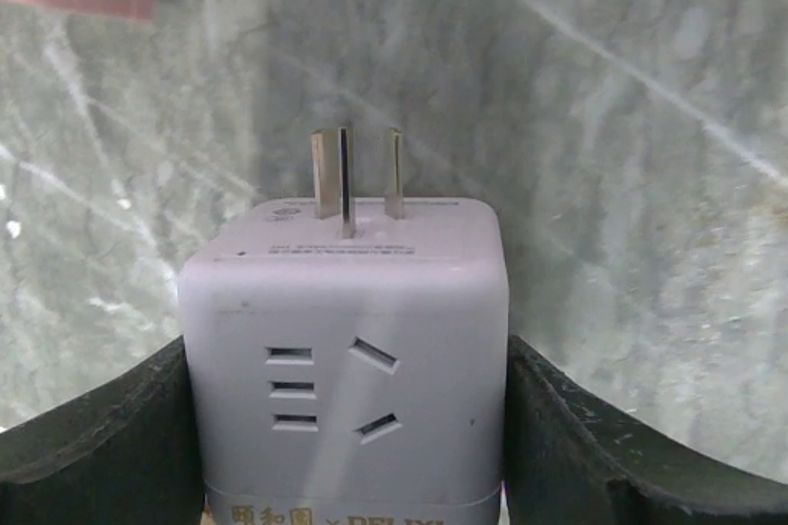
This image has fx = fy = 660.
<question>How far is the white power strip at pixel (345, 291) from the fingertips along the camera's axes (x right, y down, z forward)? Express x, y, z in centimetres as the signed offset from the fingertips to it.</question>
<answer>(-0.1, -1.3, -4.4)</answer>
